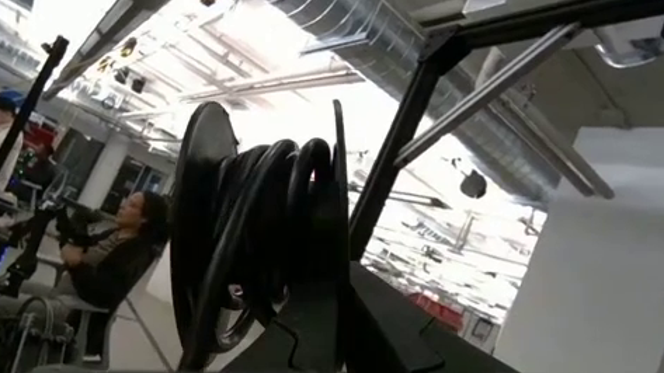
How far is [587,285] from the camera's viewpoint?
3360 mm

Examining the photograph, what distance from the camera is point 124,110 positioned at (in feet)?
17.796

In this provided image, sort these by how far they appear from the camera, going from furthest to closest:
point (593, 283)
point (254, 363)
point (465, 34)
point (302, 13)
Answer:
point (593, 283)
point (302, 13)
point (465, 34)
point (254, 363)

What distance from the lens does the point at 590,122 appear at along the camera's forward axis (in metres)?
3.720

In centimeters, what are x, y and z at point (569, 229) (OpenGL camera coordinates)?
(179.2, -33.0, -361.1)

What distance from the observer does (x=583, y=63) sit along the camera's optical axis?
3.196 meters

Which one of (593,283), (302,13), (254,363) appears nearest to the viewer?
(254,363)

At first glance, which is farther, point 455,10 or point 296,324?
point 455,10

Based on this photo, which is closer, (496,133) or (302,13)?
(302,13)

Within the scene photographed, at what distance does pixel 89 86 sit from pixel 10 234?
3.293 m

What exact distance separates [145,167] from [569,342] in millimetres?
4697

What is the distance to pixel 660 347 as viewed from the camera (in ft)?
9.649

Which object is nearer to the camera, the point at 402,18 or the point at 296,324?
the point at 296,324

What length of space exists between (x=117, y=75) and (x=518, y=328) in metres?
5.086

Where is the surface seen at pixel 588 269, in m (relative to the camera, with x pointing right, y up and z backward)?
(1.830, -0.603, -3.400)

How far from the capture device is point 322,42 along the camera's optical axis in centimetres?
297.9

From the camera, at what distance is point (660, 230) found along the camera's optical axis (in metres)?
3.208

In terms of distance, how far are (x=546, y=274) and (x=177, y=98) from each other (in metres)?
4.487

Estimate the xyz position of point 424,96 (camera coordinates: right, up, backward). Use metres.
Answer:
(0.149, 0.147, -0.765)

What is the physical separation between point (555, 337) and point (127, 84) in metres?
5.168

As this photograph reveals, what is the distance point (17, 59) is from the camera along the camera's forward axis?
502.9cm

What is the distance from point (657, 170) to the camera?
11.069ft

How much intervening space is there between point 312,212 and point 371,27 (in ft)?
9.445
